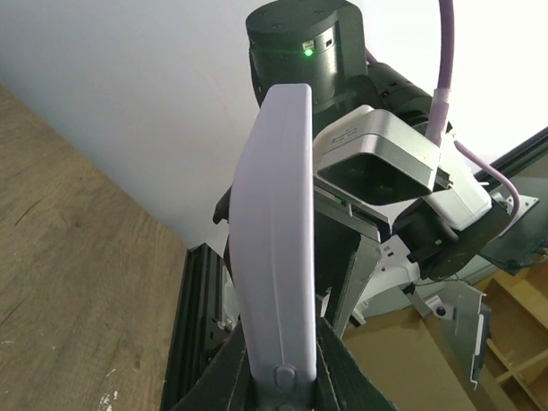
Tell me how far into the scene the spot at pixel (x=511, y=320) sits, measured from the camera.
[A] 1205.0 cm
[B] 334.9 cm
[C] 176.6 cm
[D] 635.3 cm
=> [B]
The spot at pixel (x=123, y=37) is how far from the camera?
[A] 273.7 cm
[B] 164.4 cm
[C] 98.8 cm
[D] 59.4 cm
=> [D]
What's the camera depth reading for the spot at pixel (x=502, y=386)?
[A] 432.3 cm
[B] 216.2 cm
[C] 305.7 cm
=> [C]
